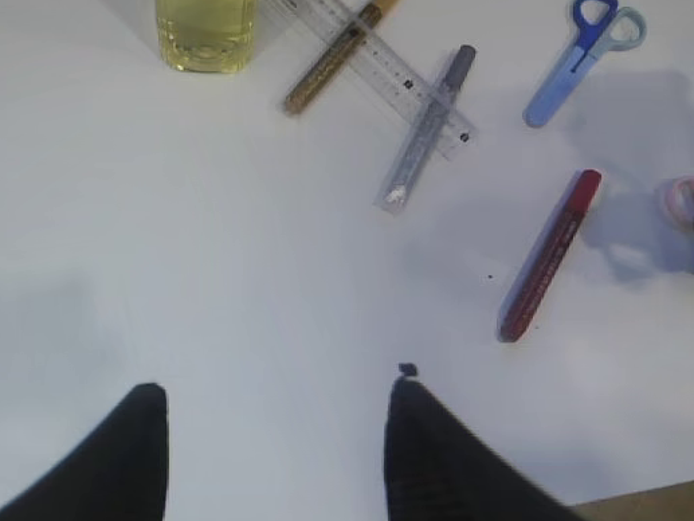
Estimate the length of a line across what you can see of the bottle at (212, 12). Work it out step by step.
Physical size ~ 5.6 cm
Edges: (157, 12), (254, 12)
Size in pixels = 254 - 157 = 97 px
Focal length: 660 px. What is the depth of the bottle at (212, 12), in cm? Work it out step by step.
Distance from the camera = focal length * physical size / size in pixels = 660 * 5.6 / 97 = 38.1 cm
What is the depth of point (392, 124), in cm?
43.5
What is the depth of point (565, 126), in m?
0.45
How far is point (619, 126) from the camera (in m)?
0.45
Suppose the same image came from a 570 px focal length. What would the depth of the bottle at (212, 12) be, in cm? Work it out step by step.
Distance from the camera = focal length * physical size / size in pixels = 570 * 5.6 / 97 = 32.9 cm
